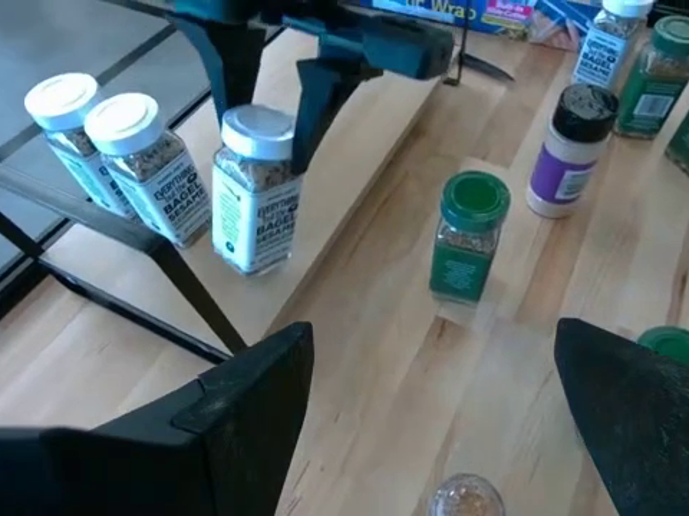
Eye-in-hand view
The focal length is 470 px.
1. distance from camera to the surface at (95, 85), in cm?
32.0 cm
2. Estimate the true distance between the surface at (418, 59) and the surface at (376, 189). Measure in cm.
24.6 cm
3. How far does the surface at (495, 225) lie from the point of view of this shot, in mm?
291 mm
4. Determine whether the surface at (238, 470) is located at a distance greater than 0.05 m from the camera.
Yep
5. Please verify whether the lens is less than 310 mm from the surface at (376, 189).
Nope
